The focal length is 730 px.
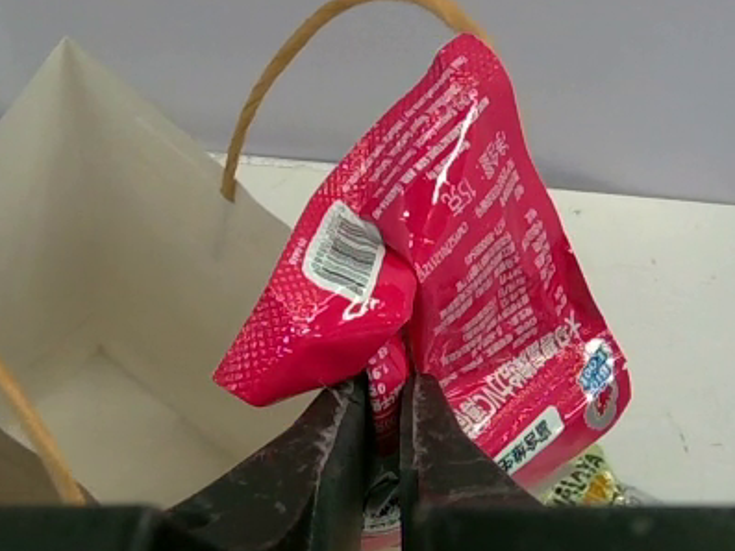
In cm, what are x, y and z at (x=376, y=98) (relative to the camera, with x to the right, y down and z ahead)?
(0.8, -12.7, 53.2)

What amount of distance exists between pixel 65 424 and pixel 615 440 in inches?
14.88

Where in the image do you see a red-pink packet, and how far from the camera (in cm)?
[437, 265], 13.0 cm

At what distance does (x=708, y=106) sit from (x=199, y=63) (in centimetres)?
38.5

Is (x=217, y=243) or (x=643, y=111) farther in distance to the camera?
(x=643, y=111)

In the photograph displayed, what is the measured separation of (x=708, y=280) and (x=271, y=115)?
405 millimetres

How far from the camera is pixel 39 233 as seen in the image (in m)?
0.316

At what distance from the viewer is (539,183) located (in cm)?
14.3

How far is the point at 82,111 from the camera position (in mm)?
267

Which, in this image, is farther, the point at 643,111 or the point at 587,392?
the point at 643,111

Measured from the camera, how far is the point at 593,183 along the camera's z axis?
25.25 inches

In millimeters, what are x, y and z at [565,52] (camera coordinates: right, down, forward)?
(137, -154, 500)

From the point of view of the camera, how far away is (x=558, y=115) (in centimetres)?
55.8

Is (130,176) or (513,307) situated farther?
(130,176)

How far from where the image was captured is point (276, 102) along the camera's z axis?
528 mm

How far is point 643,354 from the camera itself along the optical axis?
0.576m

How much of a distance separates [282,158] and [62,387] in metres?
0.240

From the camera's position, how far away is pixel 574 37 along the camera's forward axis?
488 mm
